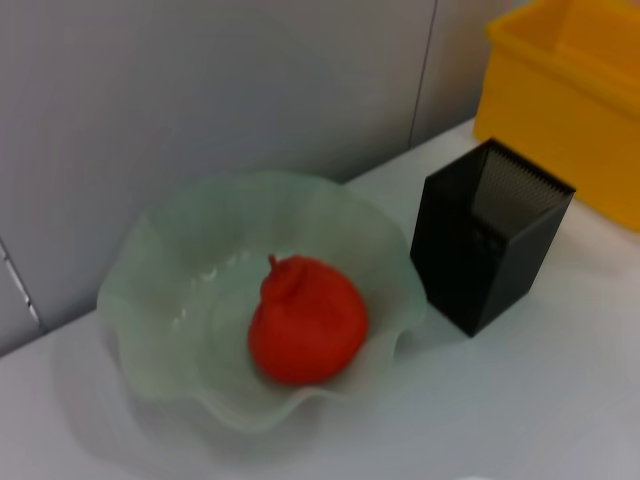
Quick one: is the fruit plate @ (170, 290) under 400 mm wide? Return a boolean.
True
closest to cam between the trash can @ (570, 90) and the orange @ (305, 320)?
Looks like the orange.
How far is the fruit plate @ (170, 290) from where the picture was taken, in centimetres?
Close to 45.7 cm.
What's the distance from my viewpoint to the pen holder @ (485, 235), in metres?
The pen holder @ (485, 235) sits about 0.387 m away.
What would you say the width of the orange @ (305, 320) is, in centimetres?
roughly 7.7 cm
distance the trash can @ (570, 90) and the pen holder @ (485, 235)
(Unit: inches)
Just about 7.4 in.
